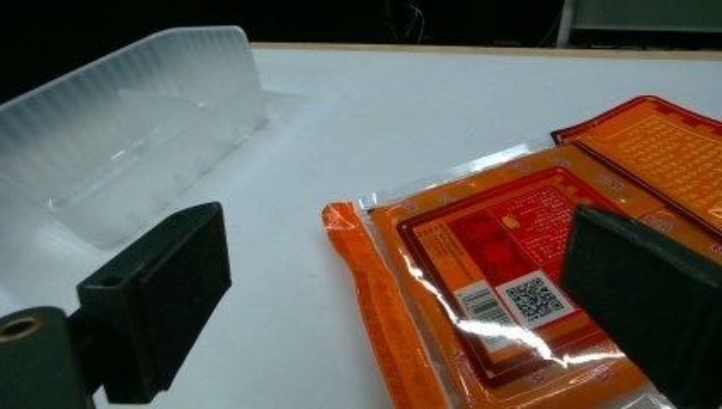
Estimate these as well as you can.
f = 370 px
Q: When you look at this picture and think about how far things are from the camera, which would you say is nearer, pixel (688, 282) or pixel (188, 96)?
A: Pixel (688, 282)
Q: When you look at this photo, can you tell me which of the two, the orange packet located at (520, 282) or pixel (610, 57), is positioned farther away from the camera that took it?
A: Pixel (610, 57)
